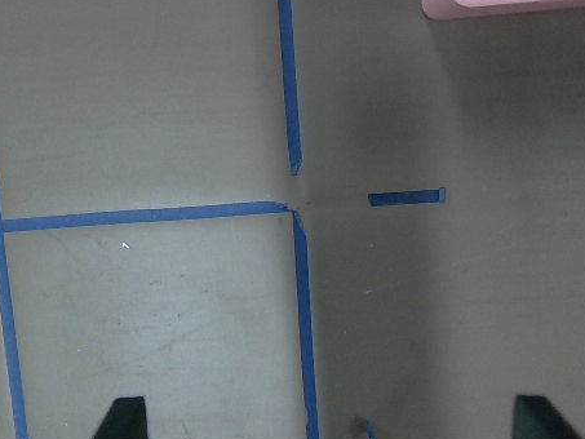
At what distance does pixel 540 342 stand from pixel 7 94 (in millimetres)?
476

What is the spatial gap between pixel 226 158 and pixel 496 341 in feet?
0.888

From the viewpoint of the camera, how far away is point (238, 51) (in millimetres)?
460

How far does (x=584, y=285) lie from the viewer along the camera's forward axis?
1.644 feet

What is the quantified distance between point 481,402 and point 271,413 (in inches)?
7.00

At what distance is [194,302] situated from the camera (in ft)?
1.642

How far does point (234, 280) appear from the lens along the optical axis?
49.7cm

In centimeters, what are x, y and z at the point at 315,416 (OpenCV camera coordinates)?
(2.0, 16.6, 52.1)

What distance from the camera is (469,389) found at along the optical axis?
519 millimetres

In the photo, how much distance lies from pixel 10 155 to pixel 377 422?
0.373 metres

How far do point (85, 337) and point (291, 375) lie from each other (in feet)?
0.568

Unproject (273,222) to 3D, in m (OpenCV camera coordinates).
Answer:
(-0.016, 0.002, 0.487)

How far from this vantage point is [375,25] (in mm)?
457

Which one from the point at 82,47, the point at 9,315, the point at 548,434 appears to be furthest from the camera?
the point at 9,315

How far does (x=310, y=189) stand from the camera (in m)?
0.483

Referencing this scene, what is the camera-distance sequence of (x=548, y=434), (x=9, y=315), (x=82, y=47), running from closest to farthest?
(x=548, y=434) → (x=82, y=47) → (x=9, y=315)

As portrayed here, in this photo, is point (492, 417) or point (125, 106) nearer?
point (125, 106)

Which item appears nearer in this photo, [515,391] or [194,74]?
[194,74]

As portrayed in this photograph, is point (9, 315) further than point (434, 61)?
Yes

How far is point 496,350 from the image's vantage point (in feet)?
1.679

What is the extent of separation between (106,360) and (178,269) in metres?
0.100

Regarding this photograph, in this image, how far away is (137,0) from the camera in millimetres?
452

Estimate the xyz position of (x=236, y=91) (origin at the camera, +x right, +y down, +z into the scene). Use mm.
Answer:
(-43, -100, 467)
